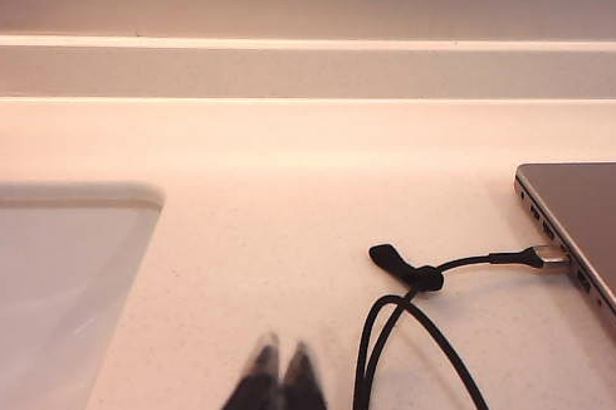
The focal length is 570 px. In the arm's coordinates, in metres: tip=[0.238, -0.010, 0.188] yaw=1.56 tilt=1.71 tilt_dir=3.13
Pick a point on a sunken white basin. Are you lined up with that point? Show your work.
Sunken white basin: at (33, 262)
Where the gripper would land if lowered vertically: below the picture
Gap right in the picture ≈ -0.155 m
Gap up in the picture ≈ 0.186 m
Picture right, in the arm's axes = (cos(yaw), sin(yaw)) = (cos(1.56), sin(1.56)) = (0.011, 1.000)
Picture up, in the arm's axes = (-sin(yaw), cos(yaw)) = (-1.000, 0.011)
Move = gap right × picture right + gap up × picture up = -0.155 × (0.011, 1.000) + 0.186 × (-1.000, 0.011) = (-0.188, -0.153) m
Goal = tip + move = (0.238, -0.010) + (-0.188, -0.153) = (0.050, -0.163) m
Length of the move = √((-0.188)² + (-0.153)²) = 0.242 m
Lined up (within 0.02 m)? 0.242 ≥ 0.02, so no
